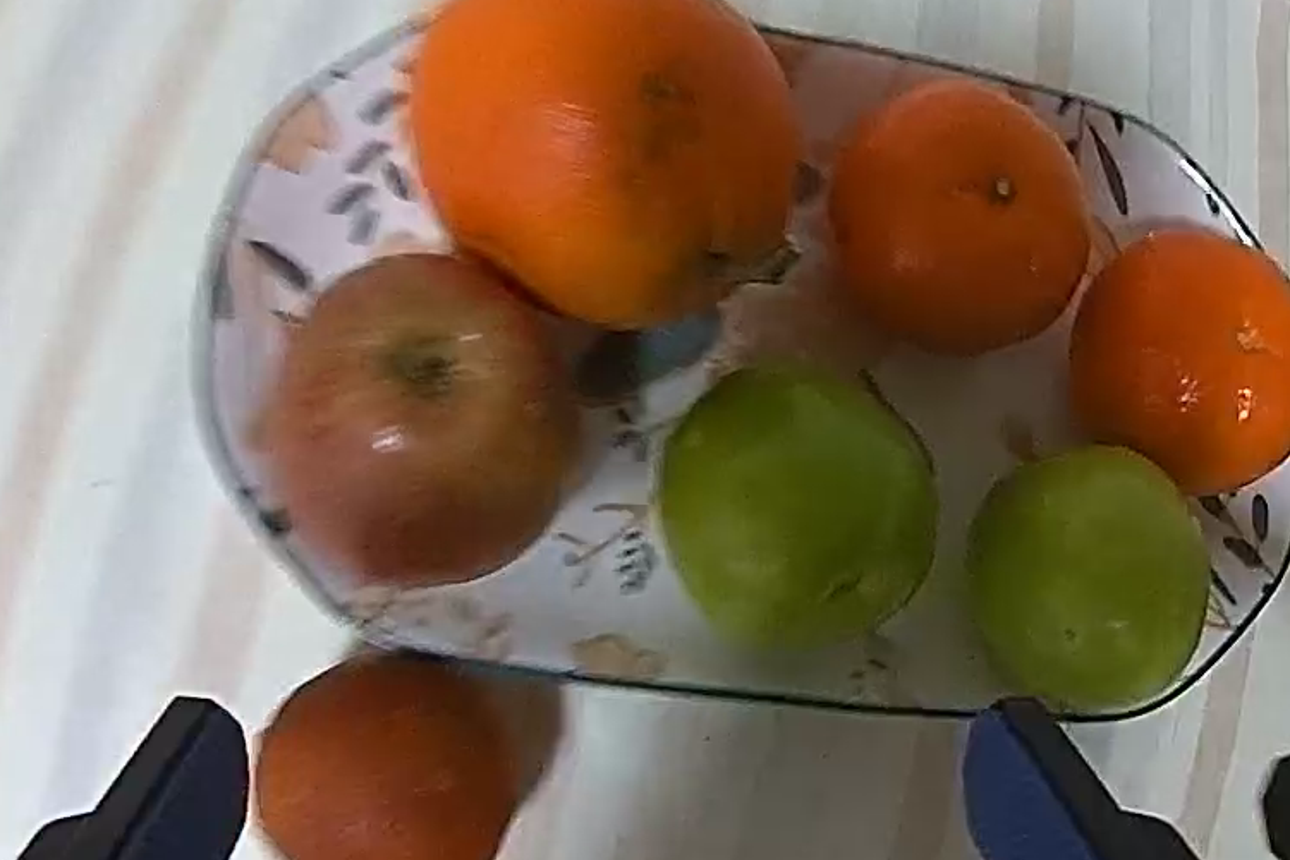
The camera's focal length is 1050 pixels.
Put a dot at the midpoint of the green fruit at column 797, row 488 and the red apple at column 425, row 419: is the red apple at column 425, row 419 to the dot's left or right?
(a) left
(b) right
a
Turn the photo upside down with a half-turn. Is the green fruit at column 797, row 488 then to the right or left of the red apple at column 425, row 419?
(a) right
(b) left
b
